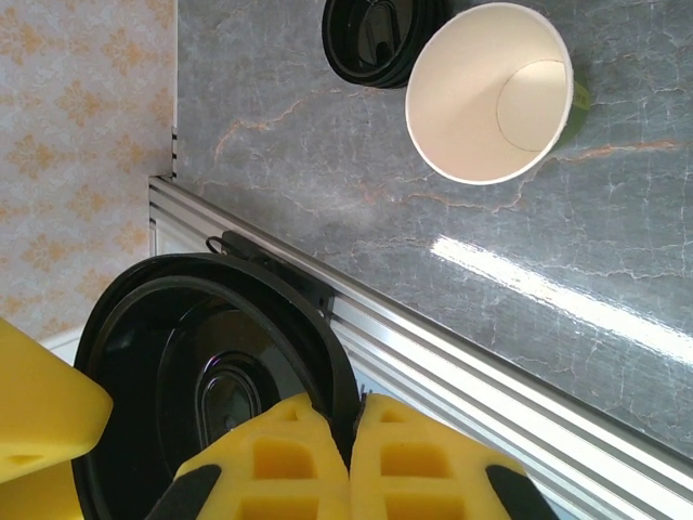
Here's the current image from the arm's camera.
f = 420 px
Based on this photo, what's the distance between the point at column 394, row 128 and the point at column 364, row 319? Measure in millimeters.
199 mm

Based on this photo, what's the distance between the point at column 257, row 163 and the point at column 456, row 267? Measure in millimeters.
277 mm

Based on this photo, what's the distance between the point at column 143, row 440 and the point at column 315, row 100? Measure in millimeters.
374 mm

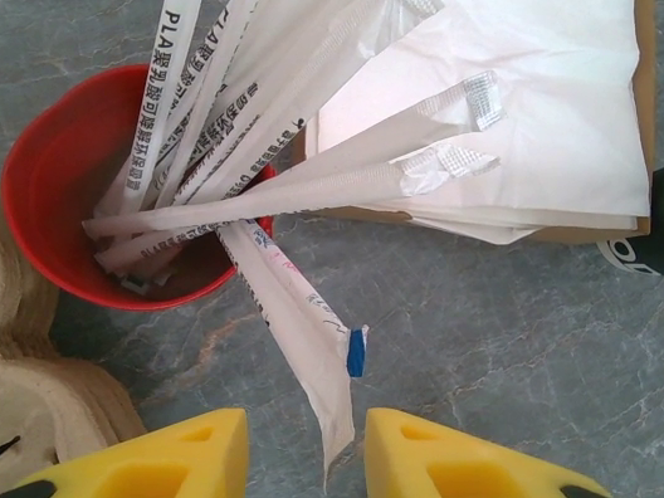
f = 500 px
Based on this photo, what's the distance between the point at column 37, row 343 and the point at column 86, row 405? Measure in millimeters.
57 mm

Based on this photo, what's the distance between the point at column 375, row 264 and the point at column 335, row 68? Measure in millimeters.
194 mm

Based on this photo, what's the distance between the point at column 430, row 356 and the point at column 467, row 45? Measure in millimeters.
192 mm

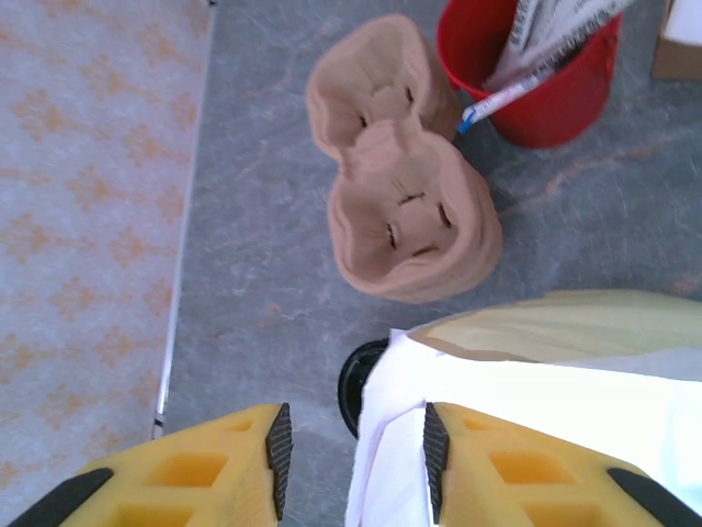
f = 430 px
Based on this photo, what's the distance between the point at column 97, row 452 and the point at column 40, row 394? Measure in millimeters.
130 mm

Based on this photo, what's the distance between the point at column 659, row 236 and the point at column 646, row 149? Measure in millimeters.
64 mm

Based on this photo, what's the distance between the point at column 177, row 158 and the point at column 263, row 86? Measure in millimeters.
213 mm

